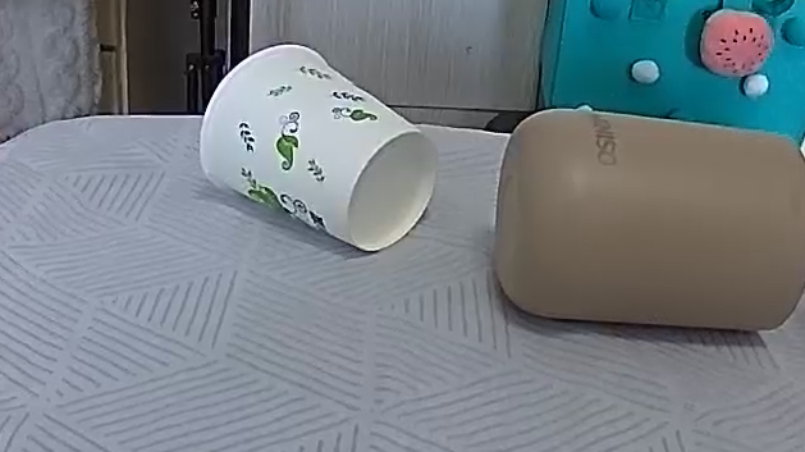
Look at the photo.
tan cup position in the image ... (654, 219)
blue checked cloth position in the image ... can't see any blue checked cloth
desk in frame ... 1
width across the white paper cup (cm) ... 5.9
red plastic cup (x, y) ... not found
